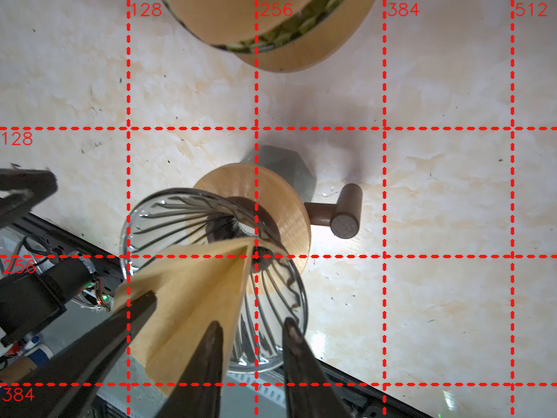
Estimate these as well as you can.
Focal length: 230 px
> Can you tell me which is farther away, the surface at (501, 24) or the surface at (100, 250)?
That would be the surface at (100, 250).
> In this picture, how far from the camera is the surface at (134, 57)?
0.247 m.
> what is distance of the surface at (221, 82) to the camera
It's roughly 0.238 m from the lens.
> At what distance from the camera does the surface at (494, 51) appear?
Roughly 0.189 m from the viewpoint.
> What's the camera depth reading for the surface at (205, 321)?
I'd say 0.116 m.
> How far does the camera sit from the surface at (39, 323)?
Estimated at 0.294 m.
